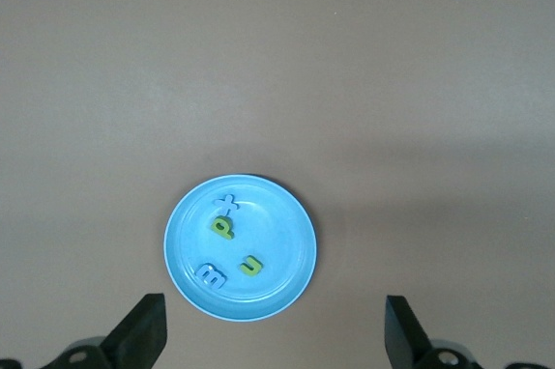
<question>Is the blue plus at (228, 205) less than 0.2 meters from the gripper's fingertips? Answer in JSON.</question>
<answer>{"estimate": false}</answer>
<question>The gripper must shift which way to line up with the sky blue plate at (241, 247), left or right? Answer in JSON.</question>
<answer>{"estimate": "left"}</answer>
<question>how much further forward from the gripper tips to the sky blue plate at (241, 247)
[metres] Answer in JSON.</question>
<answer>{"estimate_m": 0.338}</answer>
